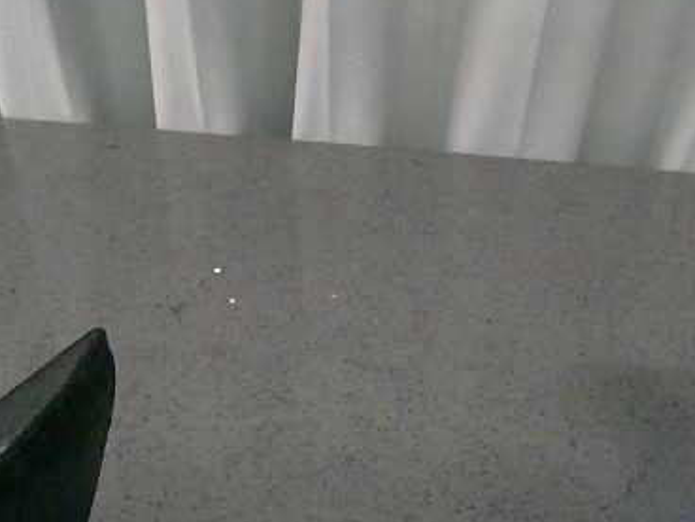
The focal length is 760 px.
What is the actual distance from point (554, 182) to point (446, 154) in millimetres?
100

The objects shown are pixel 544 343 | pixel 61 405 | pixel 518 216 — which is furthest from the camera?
pixel 518 216

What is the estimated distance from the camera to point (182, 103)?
0.689 metres

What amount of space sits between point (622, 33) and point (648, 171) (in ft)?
0.423

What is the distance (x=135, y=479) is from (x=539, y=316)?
270mm

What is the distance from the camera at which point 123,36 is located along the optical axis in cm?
68.5

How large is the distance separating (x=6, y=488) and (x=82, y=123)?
2.305ft

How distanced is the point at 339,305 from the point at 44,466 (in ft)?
1.400

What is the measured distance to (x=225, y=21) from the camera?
2.102 feet

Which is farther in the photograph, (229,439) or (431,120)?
(431,120)

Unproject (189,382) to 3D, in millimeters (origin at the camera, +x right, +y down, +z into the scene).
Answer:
(-92, 71, 448)

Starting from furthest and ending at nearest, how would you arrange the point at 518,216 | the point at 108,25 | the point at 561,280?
the point at 108,25 → the point at 518,216 → the point at 561,280

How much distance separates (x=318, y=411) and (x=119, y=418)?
0.361ft

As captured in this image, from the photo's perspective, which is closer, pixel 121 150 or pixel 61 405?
pixel 61 405

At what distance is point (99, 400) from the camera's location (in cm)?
9.7

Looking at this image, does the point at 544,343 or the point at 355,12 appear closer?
the point at 544,343

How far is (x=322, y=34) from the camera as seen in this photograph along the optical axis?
0.623 meters

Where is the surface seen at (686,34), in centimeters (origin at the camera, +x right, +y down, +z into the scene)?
(28.4, -18.9, 61.5)

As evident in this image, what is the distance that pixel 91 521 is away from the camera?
14.70 inches

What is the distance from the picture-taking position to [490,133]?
670 mm

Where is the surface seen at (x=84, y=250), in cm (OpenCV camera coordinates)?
(-19.3, -0.8, 55.3)

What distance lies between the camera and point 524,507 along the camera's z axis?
0.385 meters

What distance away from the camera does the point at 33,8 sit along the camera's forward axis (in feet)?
2.088
